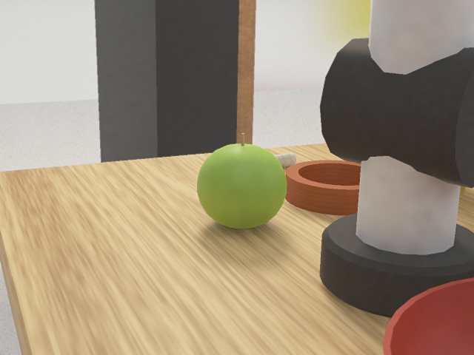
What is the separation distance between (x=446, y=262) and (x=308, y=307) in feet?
0.288

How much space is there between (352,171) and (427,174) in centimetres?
26.3

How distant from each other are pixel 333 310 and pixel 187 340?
96 mm

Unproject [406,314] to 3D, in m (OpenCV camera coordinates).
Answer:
(0.077, 0.062, 0.301)

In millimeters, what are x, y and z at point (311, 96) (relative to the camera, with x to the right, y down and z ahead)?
(586, -638, 5217)

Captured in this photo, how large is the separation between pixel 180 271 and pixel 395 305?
0.150m

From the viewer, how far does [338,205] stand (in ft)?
1.894

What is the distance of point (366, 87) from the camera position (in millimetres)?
392

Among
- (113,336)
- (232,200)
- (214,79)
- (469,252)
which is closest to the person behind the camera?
(113,336)

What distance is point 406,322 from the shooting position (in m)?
0.302

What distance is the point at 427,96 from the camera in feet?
1.204

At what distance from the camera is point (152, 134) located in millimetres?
1515

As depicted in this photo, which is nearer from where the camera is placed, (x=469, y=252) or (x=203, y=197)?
(x=469, y=252)

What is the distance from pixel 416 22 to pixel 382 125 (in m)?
0.061

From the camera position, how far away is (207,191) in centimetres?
51.9

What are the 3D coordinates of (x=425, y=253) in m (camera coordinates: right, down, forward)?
(0.116, 0.047, 0.408)

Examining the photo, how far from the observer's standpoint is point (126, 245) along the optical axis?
50.4 centimetres

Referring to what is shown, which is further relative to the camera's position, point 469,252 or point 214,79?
point 214,79

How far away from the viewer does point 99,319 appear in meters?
0.393

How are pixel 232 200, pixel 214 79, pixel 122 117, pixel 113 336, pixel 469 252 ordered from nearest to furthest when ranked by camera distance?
pixel 113 336
pixel 469 252
pixel 232 200
pixel 214 79
pixel 122 117

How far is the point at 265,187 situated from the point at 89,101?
14.643ft

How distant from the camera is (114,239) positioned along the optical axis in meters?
0.517

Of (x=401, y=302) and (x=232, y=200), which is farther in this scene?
(x=232, y=200)
